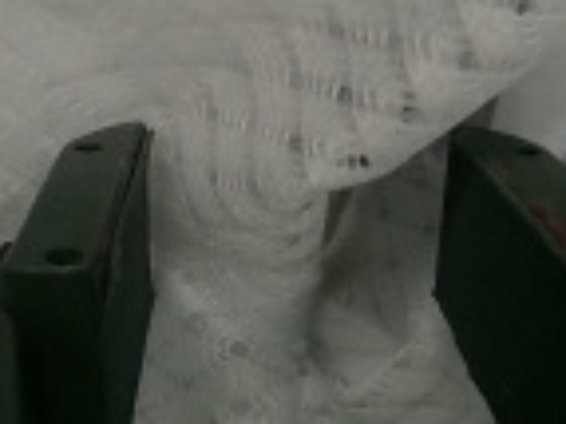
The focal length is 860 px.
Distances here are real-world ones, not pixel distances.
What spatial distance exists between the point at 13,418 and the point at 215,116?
5.1cm

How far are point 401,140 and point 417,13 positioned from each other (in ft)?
0.046

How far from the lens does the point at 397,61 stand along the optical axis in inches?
3.79

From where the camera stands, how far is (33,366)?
0.074m

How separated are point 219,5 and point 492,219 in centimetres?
4.3

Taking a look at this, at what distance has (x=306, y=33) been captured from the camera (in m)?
0.100

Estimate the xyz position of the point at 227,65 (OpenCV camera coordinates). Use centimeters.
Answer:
(-0.7, -1.8, 10.4)

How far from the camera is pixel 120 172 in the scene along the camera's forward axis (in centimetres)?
9.0

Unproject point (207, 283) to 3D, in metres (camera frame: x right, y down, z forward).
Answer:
(-0.009, 0.009, 0.105)

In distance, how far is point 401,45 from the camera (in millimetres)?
96

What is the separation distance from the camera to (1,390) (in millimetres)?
63

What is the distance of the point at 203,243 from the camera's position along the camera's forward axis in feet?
0.344

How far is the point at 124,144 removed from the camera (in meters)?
0.097

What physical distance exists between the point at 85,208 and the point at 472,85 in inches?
1.73

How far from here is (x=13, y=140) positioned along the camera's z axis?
110 millimetres

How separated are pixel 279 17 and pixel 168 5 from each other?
0.054 ft

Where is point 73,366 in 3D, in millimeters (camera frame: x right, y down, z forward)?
(-18, 13, 74)
